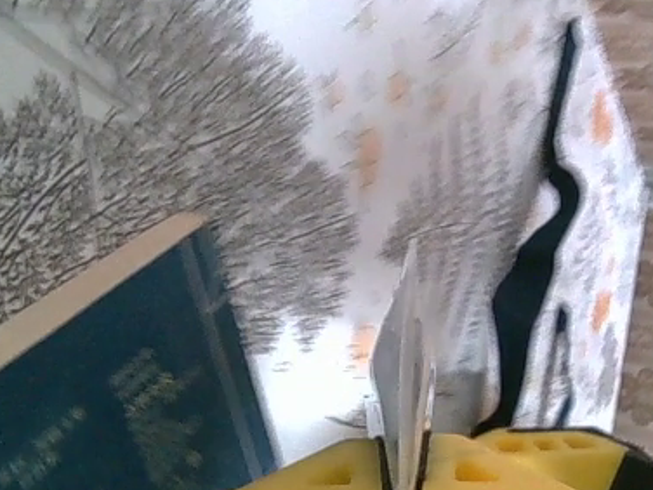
### Which is nearest the camera out of pixel (266, 209) and the navy-blue book at (33, 468)?
A: the navy-blue book at (33, 468)
B: pixel (266, 209)
A: the navy-blue book at (33, 468)

### Find the depth of pixel (471, 403).
A: 0.15 m
B: 0.22 m
C: 0.31 m
C: 0.31 m

### How far off is pixel (197, 0) from the navy-blue book at (33, 468)?
A: 0.06 m
B: 0.09 m
B: 0.09 m

### Depth to pixel (584, 297), please.
A: 0.50 m
B: 0.34 m
A: 0.50 m

### Depth check: is pixel (16, 247) in front of pixel (197, 0) from the camera's point of view?
A: Yes
B: No
A: Yes

### From where this photo was taken, how far away is pixel (235, 54)?
A: 0.15 m
B: 0.26 m
C: 0.82 m
D: 0.46 m
A: 0.15 m

### Looking at this photo, what's the depth of pixel (131, 98)?
A: 0.08 m
B: 0.05 m
C: 0.12 m
D: 0.20 m
C: 0.12 m

